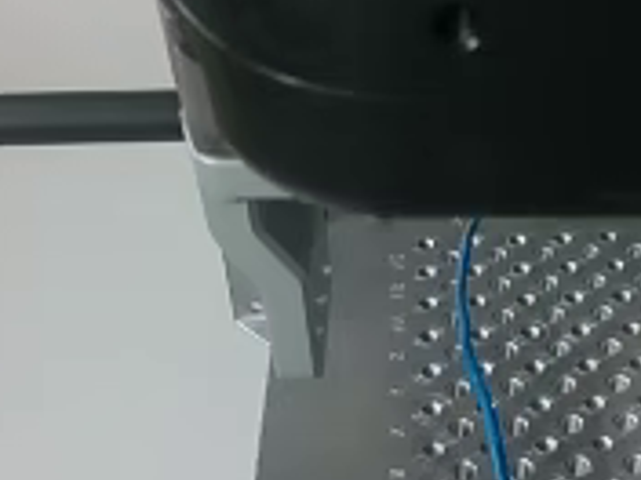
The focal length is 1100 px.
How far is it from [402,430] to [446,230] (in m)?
0.120

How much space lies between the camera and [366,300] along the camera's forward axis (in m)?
0.453

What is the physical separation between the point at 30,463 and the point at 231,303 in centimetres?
10.8

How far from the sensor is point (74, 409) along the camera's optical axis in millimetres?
433

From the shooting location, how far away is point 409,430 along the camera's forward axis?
1.292ft

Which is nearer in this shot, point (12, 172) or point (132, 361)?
point (132, 361)

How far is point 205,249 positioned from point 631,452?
0.741 feet

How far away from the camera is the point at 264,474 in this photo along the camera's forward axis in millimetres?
385

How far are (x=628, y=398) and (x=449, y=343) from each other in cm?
7.2

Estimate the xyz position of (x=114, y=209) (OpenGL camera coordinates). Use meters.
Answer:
(-0.100, 0.015, -0.559)

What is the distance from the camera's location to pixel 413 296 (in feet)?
1.483

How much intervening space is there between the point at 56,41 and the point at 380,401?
156.6cm

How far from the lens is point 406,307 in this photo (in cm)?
44.8

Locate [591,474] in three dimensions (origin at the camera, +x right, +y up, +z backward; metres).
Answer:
(0.093, -0.081, -0.370)

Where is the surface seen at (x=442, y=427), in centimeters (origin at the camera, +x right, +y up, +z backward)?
(4.4, -6.7, -39.3)

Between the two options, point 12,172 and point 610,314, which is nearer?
point 610,314

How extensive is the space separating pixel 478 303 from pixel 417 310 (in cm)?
2.6

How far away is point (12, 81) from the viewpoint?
191.2 cm

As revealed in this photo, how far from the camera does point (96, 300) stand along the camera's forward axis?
0.493 m

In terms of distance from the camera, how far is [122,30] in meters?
1.844
